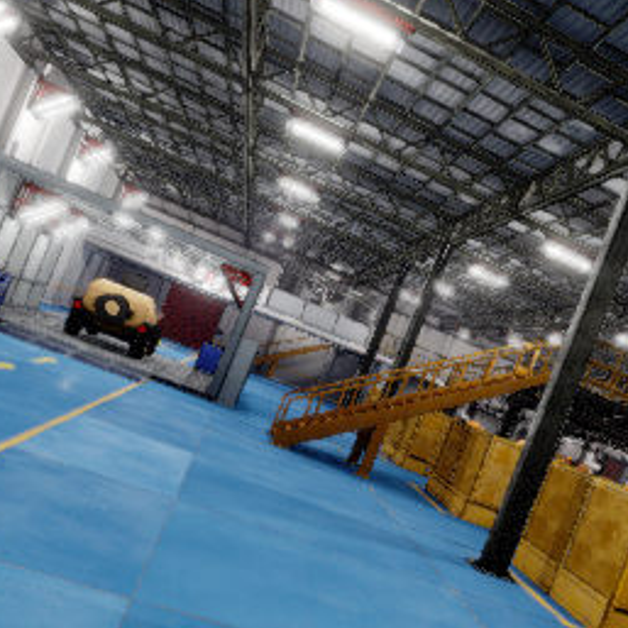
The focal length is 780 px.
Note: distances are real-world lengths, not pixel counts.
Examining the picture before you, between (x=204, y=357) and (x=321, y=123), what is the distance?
47.8ft

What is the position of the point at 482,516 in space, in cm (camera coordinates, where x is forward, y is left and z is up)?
(1888, -430, -513)

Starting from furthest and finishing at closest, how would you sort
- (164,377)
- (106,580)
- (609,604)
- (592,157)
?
(164,377), (592,157), (609,604), (106,580)

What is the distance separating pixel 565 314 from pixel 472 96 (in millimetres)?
20293

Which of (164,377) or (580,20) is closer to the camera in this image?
(580,20)

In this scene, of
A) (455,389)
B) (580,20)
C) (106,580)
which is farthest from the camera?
(455,389)

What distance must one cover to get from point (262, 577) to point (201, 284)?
38.5m

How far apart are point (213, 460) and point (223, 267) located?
1343cm

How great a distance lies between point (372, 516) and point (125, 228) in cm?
1838

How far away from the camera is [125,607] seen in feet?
20.7

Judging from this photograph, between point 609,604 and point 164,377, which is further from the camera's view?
point 164,377

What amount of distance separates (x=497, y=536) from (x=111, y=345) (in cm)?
1956

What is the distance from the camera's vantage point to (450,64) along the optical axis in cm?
1673

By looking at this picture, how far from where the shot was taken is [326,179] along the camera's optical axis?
32.2 metres

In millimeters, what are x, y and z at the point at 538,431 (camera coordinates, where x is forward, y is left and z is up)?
(13069, -3970, -2056)

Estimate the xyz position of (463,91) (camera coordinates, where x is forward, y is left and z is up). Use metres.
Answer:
(17.72, -3.47, 4.91)

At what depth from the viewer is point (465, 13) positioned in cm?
1452

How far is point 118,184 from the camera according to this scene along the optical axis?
4988cm

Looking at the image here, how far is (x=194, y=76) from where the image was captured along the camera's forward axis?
2653cm

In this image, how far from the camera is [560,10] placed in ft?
42.3

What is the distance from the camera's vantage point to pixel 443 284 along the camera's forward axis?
36195 millimetres

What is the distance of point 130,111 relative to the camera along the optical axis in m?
35.6

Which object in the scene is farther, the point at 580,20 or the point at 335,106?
the point at 335,106
